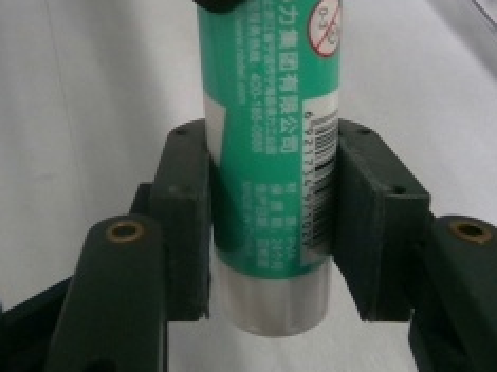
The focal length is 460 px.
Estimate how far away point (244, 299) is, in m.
0.091
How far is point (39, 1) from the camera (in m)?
0.188
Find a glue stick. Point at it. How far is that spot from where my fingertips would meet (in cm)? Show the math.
Where the fingertips would meet: pixel (263, 167), depth ≈ 11.2 cm
Glue stick: pixel (269, 43), depth ≈ 7.4 cm
Forward = object depth − fingertip depth = 7.4 − 11.2 = -3.8 cm
Right of the fingertips ≈ -0.2 cm
Down from the fingertips ≈ -2.3 cm
Distance = √(forward² + right² + down²) = √((-3.8)² + (-0.2)² + (-2.3)²) = 4.4 cm
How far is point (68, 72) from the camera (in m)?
0.171
